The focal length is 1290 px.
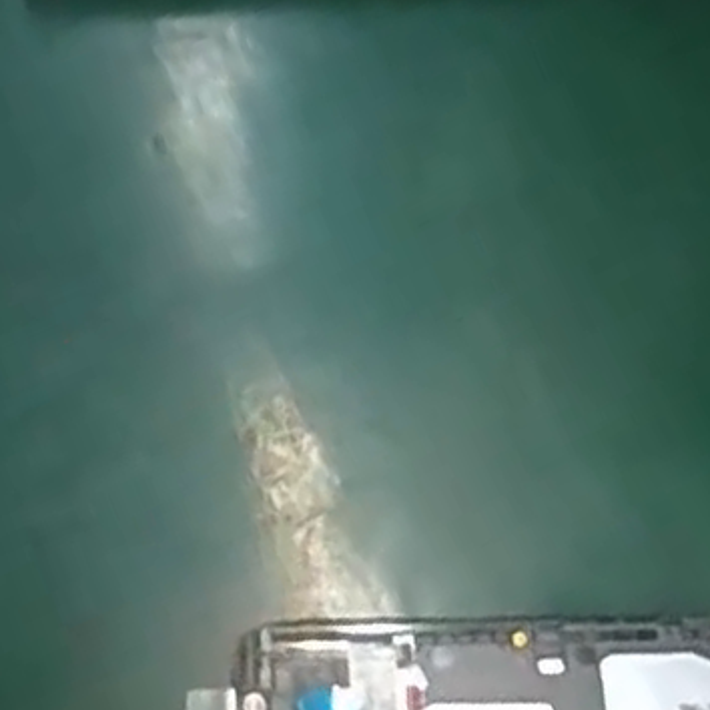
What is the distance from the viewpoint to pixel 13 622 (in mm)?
294

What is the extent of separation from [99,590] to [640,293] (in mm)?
149

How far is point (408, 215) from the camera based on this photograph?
0.34 meters

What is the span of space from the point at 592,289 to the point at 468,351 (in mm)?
35

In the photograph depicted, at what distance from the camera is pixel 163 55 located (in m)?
0.35

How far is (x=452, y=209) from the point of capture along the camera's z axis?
33.7 centimetres

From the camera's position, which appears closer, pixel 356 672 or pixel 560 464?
pixel 356 672

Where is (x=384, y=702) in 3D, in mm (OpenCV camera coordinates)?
(6, 71, 277)

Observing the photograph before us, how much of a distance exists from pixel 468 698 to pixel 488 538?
0.05 m

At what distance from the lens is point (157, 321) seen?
0.33 metres

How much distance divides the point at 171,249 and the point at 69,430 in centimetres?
5.4

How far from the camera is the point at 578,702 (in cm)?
28.0

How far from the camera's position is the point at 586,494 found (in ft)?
1.05

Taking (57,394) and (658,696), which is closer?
(658,696)

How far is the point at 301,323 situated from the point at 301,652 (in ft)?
0.28

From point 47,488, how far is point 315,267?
0.09 meters

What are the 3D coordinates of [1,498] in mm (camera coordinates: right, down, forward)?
(-84, 34, 307)

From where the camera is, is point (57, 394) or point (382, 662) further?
point (57, 394)

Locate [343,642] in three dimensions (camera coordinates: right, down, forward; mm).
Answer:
(-3, 60, 281)

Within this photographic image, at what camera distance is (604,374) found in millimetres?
326

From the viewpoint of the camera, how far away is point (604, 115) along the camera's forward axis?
0.35 m
